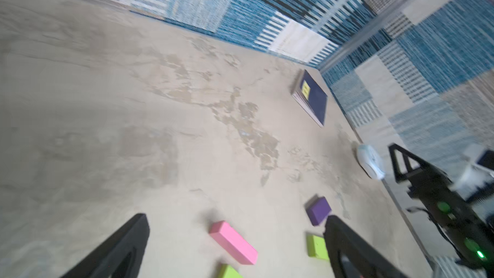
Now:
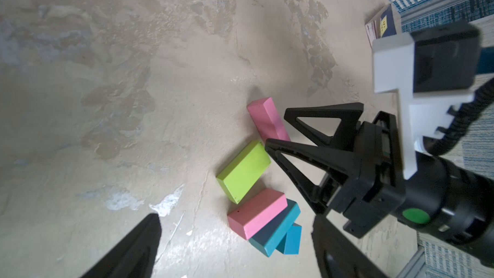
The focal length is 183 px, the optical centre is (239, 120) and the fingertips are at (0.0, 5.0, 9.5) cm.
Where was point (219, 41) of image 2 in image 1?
[169, 188]
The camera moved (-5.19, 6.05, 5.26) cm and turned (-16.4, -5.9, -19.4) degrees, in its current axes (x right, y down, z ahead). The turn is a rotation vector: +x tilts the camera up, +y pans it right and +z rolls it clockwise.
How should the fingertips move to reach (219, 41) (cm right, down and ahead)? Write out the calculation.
Same point in image 1: (169, 188)
Lens distortion: small, but non-square pixels can throw off triangulation
Depth ≈ 19.2 cm
Right of the camera ≈ -2.1 cm
Down from the camera ≈ -7.8 cm
Offset = (right, down, depth) - fingertips = (-2.1, -7.8, 19.2) - (0.0, 5.0, 9.5) = (-2.1, -12.8, 9.7) cm
Between the fingers? no
